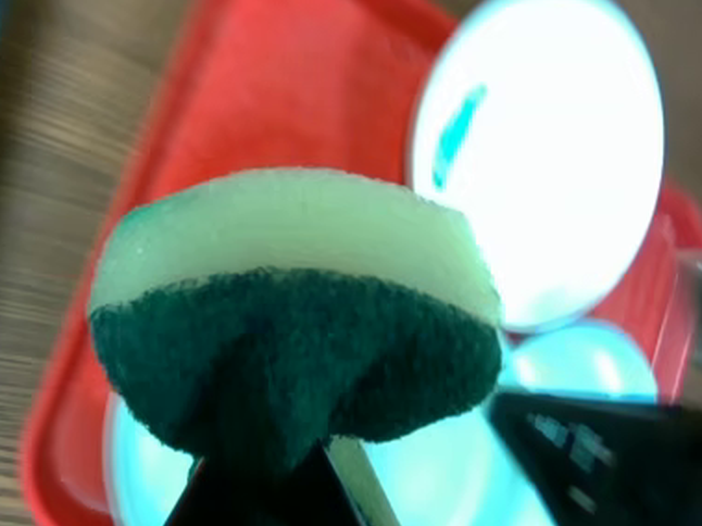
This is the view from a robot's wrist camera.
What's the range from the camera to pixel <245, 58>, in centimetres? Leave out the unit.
27.4
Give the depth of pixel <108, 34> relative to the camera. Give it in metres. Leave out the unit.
0.241
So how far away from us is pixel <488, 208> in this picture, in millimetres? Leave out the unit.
358
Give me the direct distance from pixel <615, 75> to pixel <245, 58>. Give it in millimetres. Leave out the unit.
224
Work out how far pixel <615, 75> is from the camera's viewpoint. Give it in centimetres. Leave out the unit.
37.1
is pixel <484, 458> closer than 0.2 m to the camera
No.
